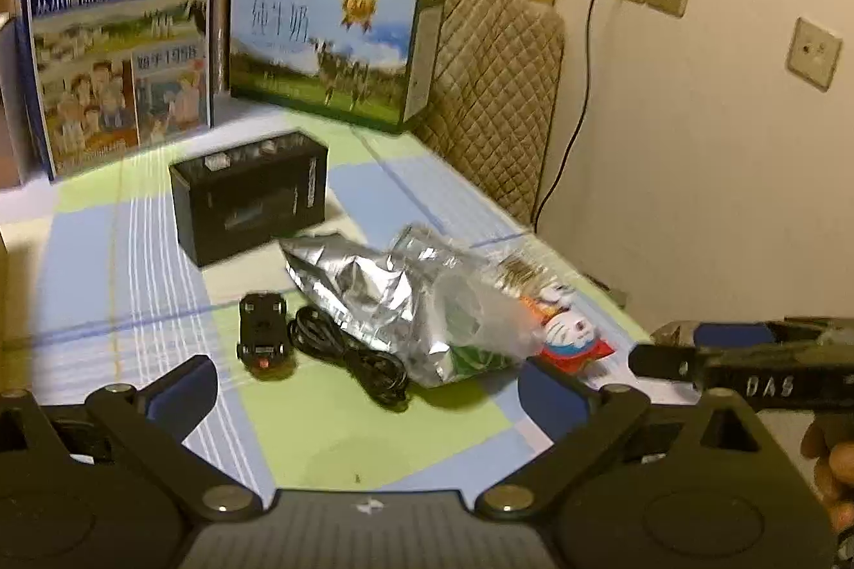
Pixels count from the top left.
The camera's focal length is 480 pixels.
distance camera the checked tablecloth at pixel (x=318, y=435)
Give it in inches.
10.5

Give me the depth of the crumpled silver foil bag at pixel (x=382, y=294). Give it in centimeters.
32.9

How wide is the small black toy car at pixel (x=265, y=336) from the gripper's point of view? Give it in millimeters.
33

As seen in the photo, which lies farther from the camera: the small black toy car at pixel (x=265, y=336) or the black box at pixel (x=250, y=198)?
black box

